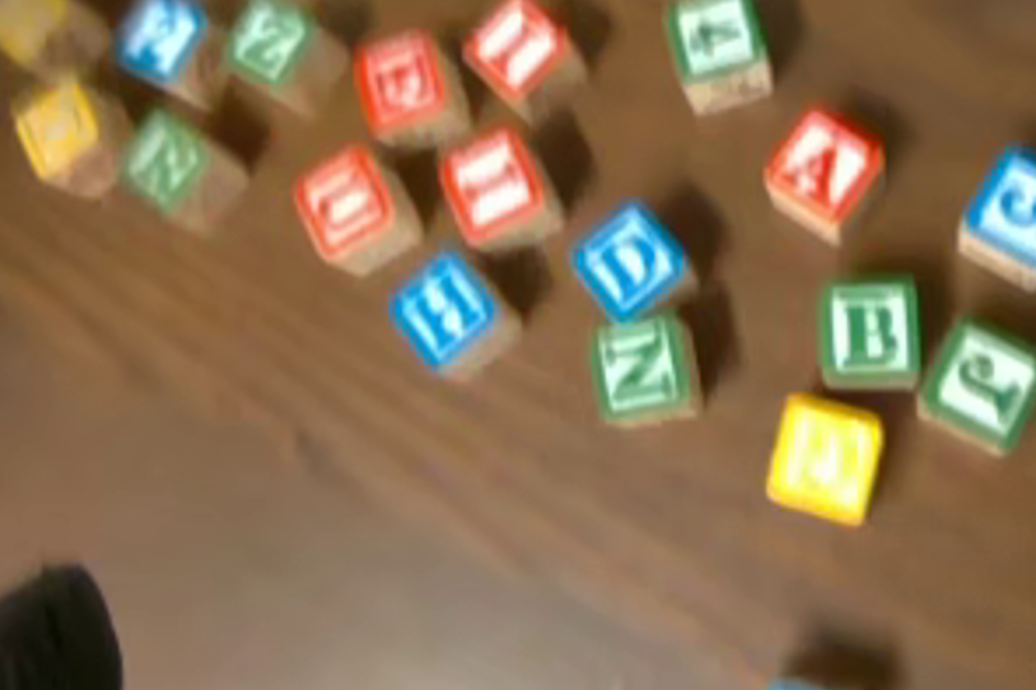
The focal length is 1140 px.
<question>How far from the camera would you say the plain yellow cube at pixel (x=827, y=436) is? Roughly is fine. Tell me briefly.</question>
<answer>The depth is 351 mm.</answer>
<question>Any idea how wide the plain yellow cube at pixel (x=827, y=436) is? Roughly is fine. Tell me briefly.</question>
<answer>Approximately 30 mm.</answer>
